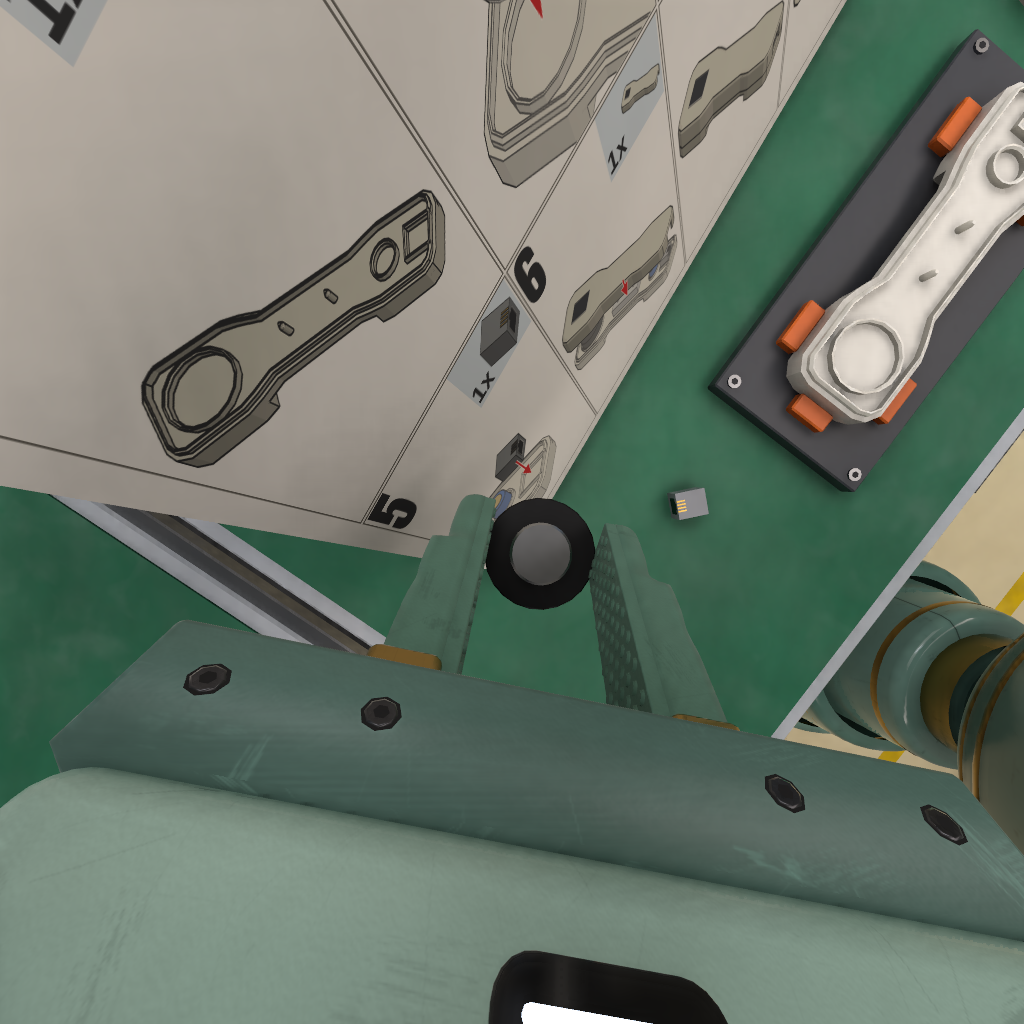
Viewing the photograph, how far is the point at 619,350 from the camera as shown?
0.859ft

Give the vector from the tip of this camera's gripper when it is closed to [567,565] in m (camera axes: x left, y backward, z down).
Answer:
(-0.007, 0.004, 0.009)

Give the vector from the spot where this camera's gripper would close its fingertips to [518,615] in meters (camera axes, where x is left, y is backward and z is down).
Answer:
(0.006, -0.147, 0.058)

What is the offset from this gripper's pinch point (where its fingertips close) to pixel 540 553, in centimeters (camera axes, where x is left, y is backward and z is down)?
(0.1, 0.4, 0.5)

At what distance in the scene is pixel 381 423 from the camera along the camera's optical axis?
0.151m

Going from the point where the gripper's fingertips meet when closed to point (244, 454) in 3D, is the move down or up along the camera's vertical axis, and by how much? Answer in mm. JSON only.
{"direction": "up", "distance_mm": 23}

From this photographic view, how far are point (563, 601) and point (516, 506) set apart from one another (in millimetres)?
34

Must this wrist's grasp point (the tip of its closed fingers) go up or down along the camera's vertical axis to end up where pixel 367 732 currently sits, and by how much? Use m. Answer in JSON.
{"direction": "down", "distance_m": 0.017}

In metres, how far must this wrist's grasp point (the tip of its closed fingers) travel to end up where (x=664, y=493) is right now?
0.169

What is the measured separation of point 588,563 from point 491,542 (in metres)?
0.032

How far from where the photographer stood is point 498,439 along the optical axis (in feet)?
0.687

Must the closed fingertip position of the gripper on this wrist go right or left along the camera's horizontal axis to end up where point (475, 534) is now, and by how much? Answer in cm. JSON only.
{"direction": "left", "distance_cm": 2.0}

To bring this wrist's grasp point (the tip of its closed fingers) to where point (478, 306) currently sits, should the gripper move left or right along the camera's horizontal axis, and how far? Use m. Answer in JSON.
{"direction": "left", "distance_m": 0.022}

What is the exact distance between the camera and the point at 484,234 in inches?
5.78

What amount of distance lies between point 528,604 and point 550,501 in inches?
1.33

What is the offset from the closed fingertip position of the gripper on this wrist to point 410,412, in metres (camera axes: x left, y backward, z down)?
(0.044, -0.007, -0.042)

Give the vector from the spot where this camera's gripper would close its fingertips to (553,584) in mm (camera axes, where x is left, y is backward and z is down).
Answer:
(-3, 1, 15)

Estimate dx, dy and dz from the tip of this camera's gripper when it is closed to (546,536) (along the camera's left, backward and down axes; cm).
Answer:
(-0.1, 0.4, 0.0)

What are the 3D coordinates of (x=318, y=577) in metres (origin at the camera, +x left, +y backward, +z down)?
(0.120, -0.293, 0.041)

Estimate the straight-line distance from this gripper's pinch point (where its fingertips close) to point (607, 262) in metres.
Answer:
0.136
